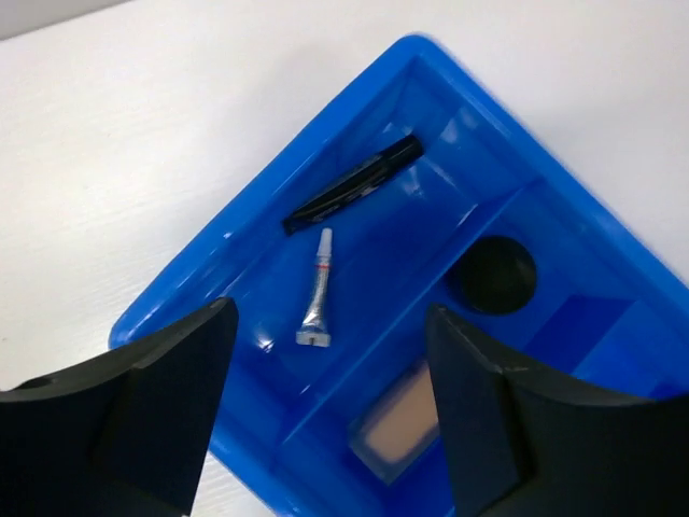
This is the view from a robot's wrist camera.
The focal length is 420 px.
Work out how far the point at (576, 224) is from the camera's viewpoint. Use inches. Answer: Approximately 7.8 inches.
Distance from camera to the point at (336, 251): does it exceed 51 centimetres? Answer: No.
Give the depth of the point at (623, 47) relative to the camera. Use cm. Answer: Approximately 27.9 centimetres.
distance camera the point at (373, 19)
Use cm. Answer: Approximately 27.0 centimetres.
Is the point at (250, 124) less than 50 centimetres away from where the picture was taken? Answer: Yes.
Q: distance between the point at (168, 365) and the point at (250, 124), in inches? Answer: Approximately 7.9 inches.
